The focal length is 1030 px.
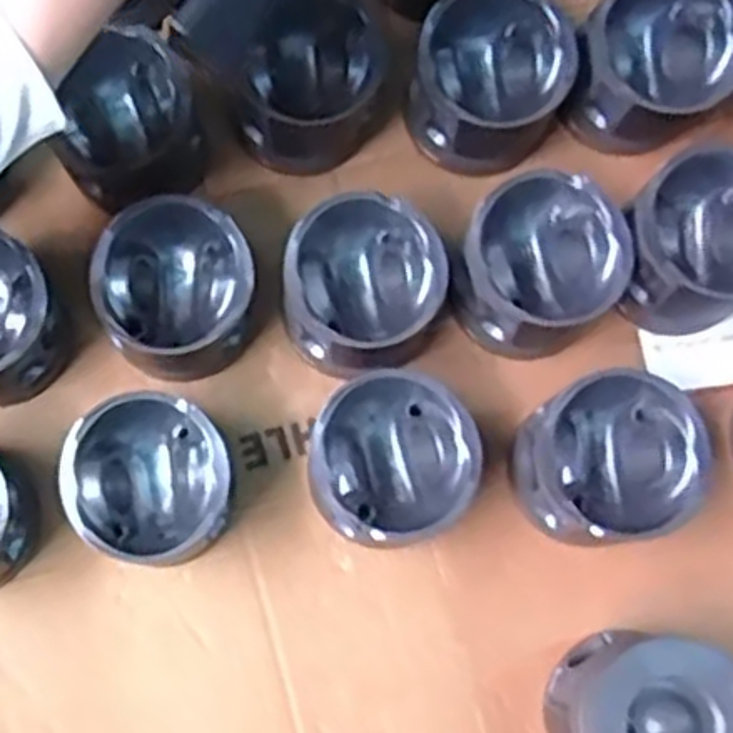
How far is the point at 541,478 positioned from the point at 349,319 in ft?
0.45

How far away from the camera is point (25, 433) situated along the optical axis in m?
0.58

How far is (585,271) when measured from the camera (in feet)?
1.89

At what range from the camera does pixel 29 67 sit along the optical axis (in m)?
0.37

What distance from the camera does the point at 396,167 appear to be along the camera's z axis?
0.62 metres

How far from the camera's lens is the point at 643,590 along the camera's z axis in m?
0.59

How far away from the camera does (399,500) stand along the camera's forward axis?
55.7 cm

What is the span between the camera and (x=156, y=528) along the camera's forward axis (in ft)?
1.77

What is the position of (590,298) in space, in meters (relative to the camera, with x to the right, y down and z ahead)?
(0.116, -0.036, 0.560)

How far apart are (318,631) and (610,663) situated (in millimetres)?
153

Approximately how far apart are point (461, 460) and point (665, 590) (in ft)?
0.52

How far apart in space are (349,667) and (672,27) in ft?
1.32

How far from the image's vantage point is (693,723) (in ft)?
1.68

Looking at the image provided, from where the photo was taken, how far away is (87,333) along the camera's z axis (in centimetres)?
59.0

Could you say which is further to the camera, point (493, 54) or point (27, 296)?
point (493, 54)

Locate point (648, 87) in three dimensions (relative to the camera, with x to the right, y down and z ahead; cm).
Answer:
(15.9, -15.9, 61.3)

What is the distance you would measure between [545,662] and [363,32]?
1.164 feet

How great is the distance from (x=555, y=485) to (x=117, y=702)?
261mm

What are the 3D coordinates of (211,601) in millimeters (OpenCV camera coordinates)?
(-86, 131, 564)

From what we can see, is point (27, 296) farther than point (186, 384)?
No

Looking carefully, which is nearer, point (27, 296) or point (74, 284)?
point (27, 296)
